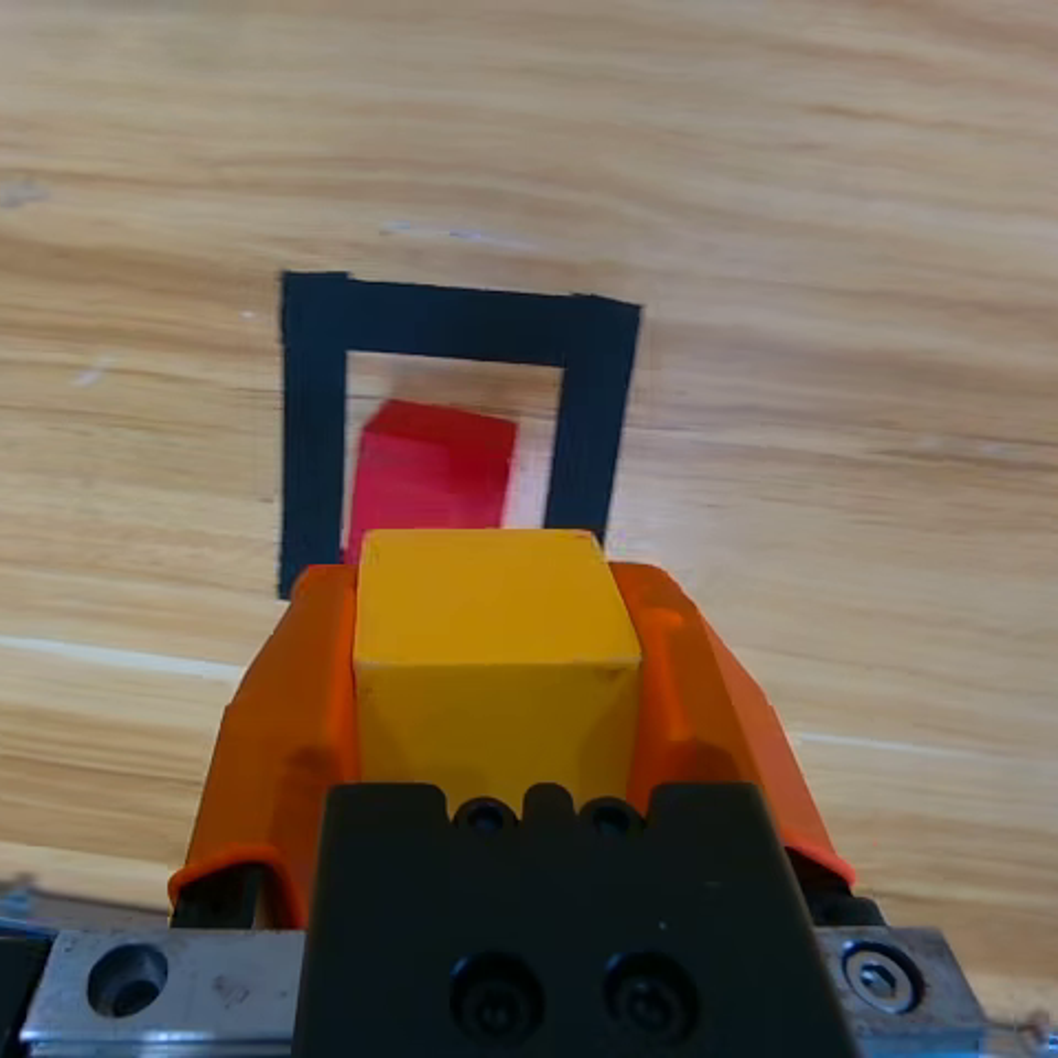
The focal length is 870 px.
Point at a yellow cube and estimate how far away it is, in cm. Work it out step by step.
Pixel: (497, 655)
Opposite edges: (355, 670), (638, 670)
Size in pixels = 638 - 355 = 283 px
True size ~ 3.9 cm
Depth = focal length * true size / size in pixels = 870 * 3.9 / 283 = 12.0 cm
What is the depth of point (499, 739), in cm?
12.3
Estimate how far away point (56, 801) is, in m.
0.324
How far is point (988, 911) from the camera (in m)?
0.302
